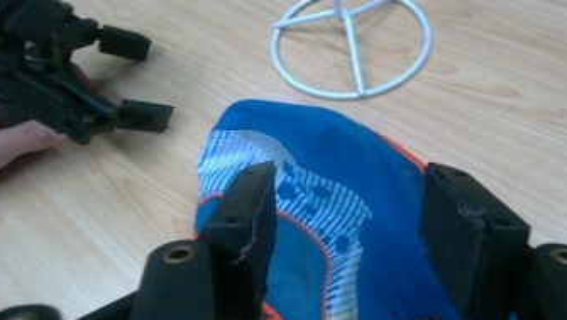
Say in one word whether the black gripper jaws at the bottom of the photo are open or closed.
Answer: Open
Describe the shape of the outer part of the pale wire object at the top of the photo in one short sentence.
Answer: It is a round ring.
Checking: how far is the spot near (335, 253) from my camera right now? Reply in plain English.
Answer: That's 0.200 metres.
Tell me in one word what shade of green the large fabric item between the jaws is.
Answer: Blue
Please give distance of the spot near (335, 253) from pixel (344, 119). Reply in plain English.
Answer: Just about 0.076 metres.
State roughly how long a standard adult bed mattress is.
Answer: About two metres
